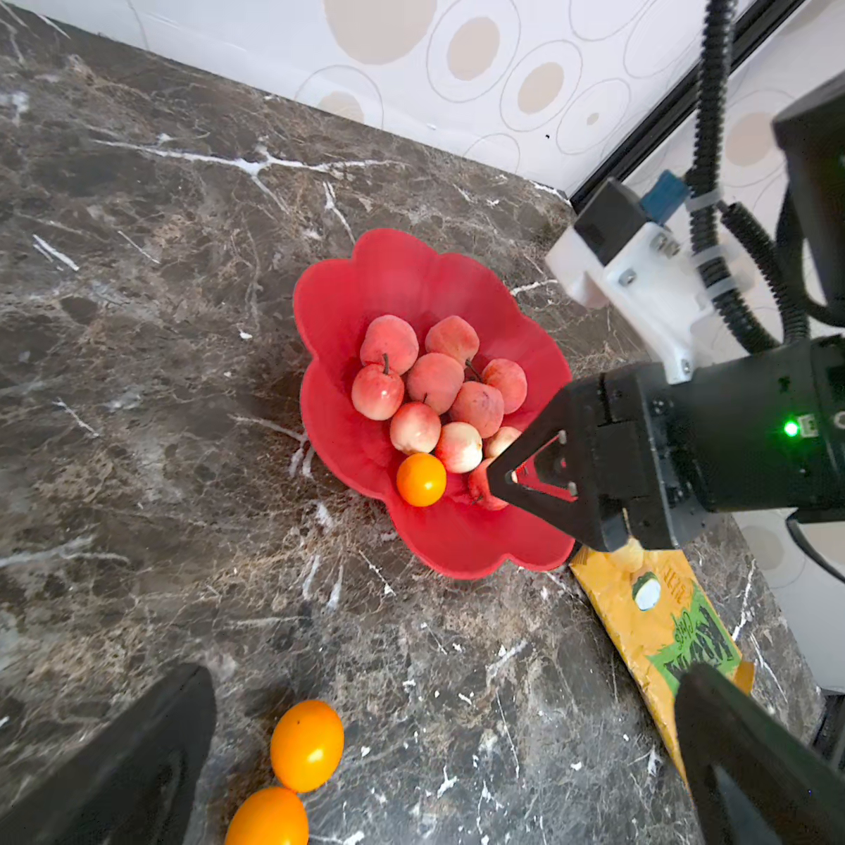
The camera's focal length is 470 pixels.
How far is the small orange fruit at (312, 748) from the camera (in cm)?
21.5
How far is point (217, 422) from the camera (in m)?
0.277
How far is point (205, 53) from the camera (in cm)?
39.3
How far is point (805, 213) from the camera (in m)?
0.137
